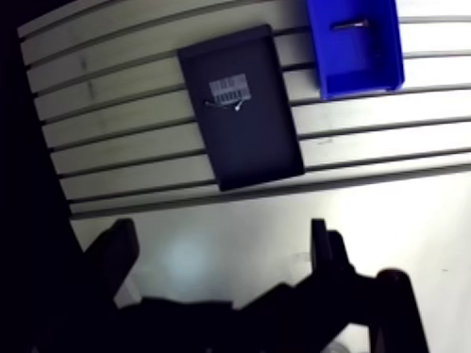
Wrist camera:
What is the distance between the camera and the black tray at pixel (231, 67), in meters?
0.465 meters
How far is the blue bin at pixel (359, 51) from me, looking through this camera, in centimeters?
45.6 centimeters
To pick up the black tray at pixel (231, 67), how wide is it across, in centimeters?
12.7 centimeters
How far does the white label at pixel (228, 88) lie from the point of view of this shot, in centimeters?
47.6 centimeters
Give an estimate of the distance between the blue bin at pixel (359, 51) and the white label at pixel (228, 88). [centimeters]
18.3 centimeters
